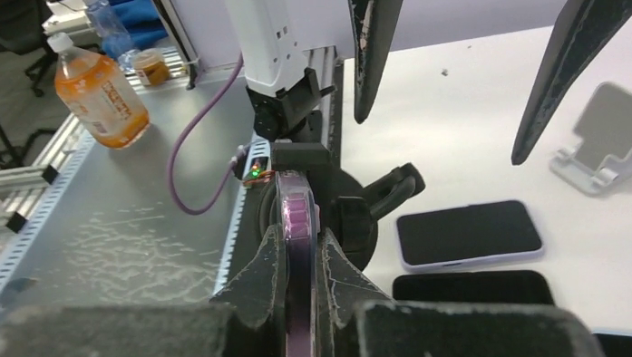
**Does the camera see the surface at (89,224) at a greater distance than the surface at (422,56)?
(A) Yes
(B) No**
(B)

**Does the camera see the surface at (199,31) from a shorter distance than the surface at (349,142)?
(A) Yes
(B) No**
(B)

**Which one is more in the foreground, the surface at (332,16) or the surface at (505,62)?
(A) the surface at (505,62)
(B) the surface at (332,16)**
(A)

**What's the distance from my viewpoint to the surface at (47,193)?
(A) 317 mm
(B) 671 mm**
(B)

